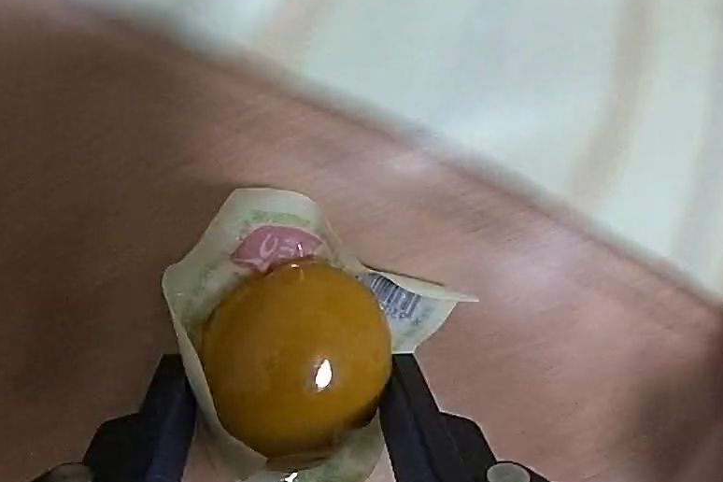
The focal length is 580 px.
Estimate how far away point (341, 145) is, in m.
0.131
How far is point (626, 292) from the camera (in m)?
0.143
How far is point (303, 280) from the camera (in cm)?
10.4
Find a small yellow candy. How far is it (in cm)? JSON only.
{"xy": [292, 349], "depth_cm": 9.8}
